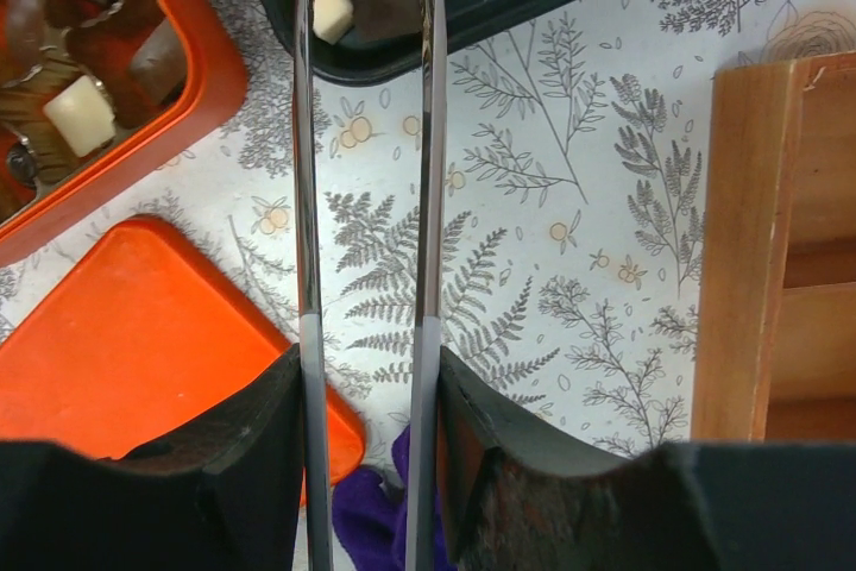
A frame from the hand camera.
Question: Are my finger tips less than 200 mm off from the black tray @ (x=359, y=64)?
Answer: yes

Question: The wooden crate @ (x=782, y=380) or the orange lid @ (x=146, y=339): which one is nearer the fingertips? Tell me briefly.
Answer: Nearer: the orange lid

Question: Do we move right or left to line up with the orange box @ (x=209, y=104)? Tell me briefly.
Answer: Left!

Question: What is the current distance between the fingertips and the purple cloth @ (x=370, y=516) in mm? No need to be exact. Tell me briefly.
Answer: That's about 185 mm.

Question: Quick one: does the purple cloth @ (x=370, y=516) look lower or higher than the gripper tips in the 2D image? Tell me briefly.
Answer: The purple cloth @ (x=370, y=516) is lower in the 2D image.

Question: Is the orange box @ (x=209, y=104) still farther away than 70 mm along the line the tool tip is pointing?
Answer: yes

